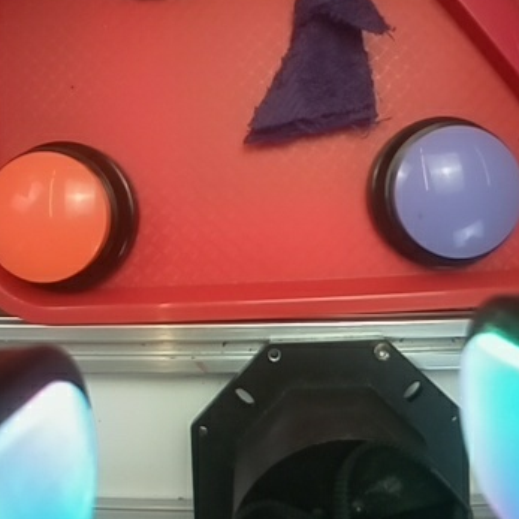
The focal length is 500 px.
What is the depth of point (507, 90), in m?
0.299
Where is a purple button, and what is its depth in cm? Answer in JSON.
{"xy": [447, 181], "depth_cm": 26.0}
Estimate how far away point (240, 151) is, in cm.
29.5
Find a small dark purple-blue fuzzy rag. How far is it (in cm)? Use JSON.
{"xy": [322, 88], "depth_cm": 28.1}
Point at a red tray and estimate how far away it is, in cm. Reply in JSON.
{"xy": [255, 234], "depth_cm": 29.2}
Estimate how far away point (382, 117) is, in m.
0.297
